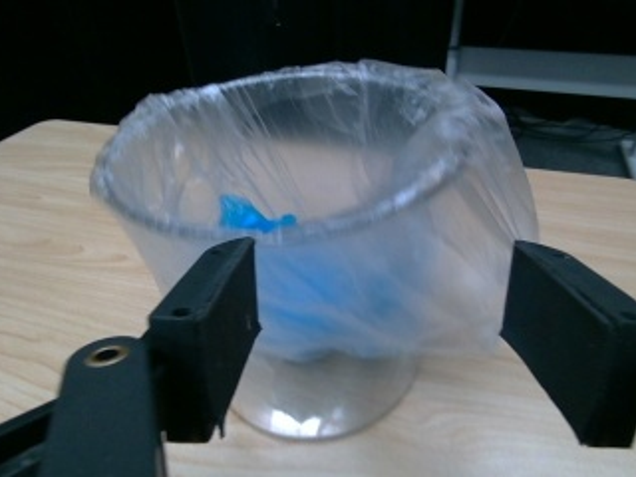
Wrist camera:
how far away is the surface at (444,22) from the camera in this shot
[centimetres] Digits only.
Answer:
169.3
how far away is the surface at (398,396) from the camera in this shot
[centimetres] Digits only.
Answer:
26.3
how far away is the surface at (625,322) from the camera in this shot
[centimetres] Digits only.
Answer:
6.3
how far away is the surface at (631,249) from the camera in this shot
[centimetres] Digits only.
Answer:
34.1
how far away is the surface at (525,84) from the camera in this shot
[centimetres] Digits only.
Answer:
159.0
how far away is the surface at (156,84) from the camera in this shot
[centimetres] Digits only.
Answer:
156.8
